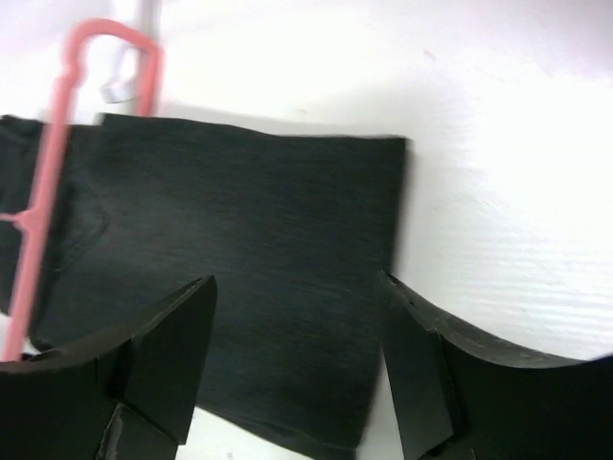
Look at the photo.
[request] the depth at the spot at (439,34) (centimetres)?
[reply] About 22 cm.
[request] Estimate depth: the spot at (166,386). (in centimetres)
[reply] About 10 cm.
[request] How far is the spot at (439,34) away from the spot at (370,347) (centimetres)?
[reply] About 18 cm.
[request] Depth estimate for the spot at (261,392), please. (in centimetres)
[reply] About 24 cm.
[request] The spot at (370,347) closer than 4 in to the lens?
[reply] No.
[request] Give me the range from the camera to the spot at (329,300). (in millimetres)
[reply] About 224 mm.
